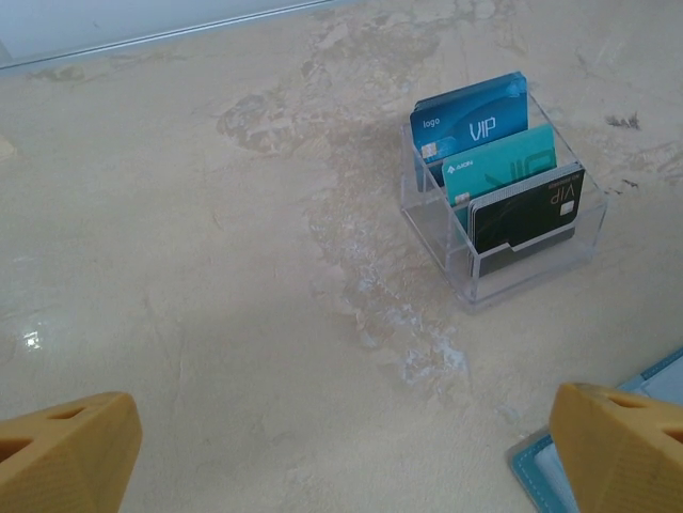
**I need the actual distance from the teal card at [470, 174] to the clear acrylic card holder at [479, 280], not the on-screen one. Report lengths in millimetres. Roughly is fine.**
73

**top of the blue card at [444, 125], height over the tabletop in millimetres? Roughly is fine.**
77

